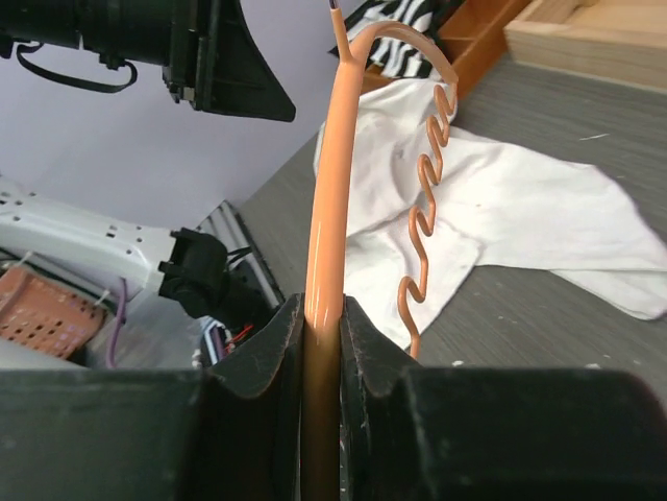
The spot at pixel (439, 257) is at a depth of 43.7 cm.
A straight line from the spot at pixel (439, 257) to the spot at pixel (312, 269) would be 33.8 cm long.
From the lens, the spot at pixel (157, 90) is about 66.7 cm away.
The depth of the spot at pixel (301, 164) is 72.3 cm.
From the lens, the spot at pixel (174, 42) is about 26.7 cm away.
In camera coordinates, the spot at pixel (538, 190) has a depth of 40.4 cm.
The camera's distance to the spot at pixel (312, 269) comes out to 12.2 cm.
